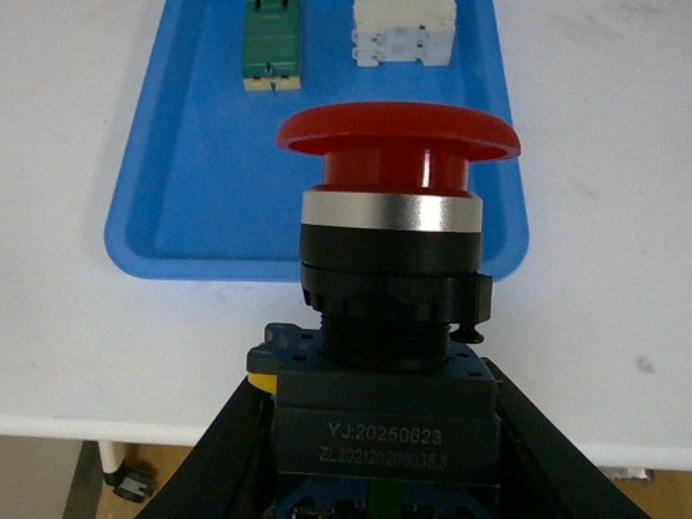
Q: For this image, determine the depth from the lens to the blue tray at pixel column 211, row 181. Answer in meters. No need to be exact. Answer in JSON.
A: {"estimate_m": 0.39}
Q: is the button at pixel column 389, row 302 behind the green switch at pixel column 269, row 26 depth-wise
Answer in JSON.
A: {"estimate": false}
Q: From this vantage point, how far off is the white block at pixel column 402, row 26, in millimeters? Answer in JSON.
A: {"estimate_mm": 406}
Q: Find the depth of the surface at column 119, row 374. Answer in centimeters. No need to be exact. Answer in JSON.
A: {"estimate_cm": 33}
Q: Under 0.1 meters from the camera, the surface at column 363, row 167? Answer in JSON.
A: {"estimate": true}
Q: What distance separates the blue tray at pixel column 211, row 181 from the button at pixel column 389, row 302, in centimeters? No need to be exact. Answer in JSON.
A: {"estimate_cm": 34}
